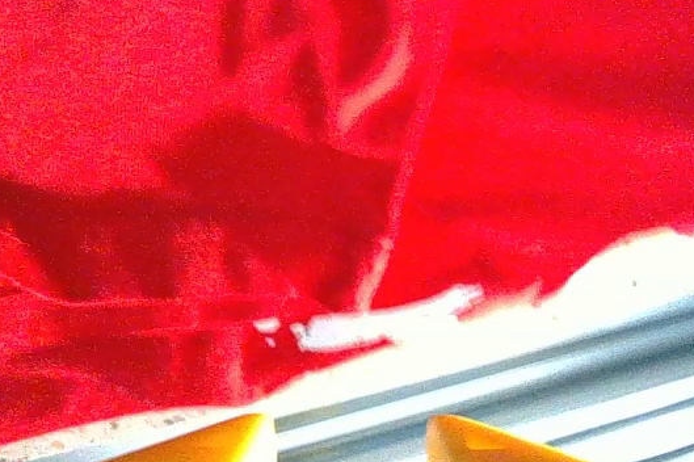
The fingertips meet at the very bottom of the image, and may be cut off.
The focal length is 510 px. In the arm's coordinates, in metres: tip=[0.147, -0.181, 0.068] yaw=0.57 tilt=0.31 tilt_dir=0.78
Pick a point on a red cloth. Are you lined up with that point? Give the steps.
Red cloth: at (189, 141)
Going straight down, the gripper lands at: (295, 312)
Gap right in the image ≈ -0.022 m
Gap up in the image ≈ 0.046 m
Image right, in the arm's axes = (cos(yaw), sin(yaw)) = (cos(0.57), sin(0.57)) = (0.842, 0.540)
Image up, in the arm's axes = (-sin(yaw), cos(yaw)) = (-0.540, 0.842)
Move = gap right × image right + gap up × image up = -0.022 × (0.842, 0.540) + 0.046 × (-0.540, 0.842) = (-0.043, 0.027) m
Target = tip + move = (0.147, -0.181) + (-0.043, 0.027) = (0.104, -0.154) m
Length of the move = √((-0.043)² + 0.027²) = 0.051 m
Lined up (within 0.02 m)? 0.051 ≥ 0.02, so no
